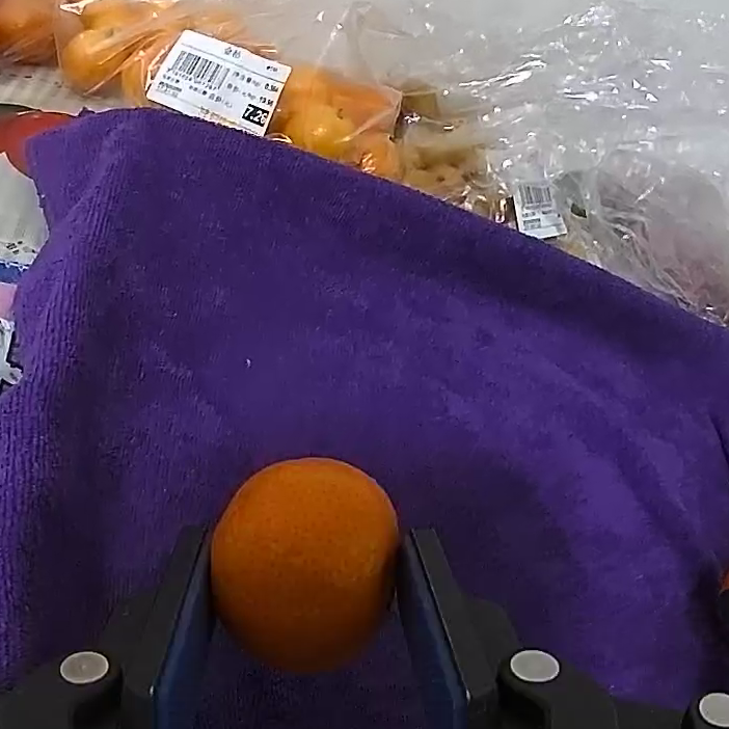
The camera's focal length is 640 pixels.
(1) To slide the purple terry towel at x=227, y=302 toward the centre of the photo, which side of it should I push, right or left?
Solution: Left.
(2) To tow the purple terry towel at x=227, y=302 toward the nearer side edge of the picture, do you pull it right?
Solution: No.
